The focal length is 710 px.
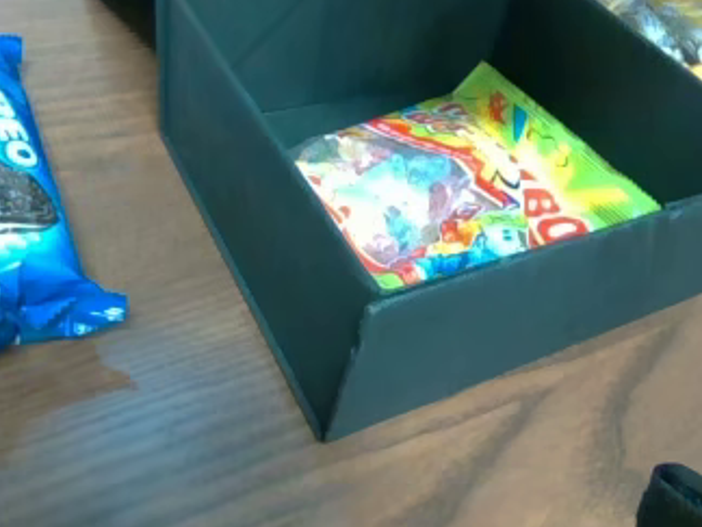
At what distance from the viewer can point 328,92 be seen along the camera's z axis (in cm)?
37.2

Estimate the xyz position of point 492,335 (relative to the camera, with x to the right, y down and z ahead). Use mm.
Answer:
(48, 24, 246)

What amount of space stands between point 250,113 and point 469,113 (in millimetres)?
160

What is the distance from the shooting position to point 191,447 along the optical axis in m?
0.23

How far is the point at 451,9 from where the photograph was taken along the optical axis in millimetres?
375

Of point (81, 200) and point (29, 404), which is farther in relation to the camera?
point (81, 200)

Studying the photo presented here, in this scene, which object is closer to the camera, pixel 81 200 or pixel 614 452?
pixel 614 452

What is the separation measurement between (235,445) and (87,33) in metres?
0.27

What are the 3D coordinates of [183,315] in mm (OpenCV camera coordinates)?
(-66, 20, 271)

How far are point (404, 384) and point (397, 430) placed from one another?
23 millimetres

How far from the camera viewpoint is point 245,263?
274mm

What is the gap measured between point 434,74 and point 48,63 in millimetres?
210

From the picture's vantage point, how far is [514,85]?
0.39 m

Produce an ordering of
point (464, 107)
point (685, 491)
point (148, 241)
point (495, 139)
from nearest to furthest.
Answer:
point (685, 491), point (148, 241), point (495, 139), point (464, 107)

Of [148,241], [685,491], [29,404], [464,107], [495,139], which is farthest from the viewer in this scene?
[464,107]

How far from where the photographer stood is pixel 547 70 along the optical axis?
0.37 metres

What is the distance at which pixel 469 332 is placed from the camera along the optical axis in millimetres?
235

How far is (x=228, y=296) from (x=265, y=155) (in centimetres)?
7.4

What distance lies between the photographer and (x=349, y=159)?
308mm

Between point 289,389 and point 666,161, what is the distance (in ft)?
0.65

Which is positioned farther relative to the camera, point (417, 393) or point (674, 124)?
point (674, 124)

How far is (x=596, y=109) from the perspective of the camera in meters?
0.35

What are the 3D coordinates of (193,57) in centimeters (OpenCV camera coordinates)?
(-6.1, -8.0, 26.9)
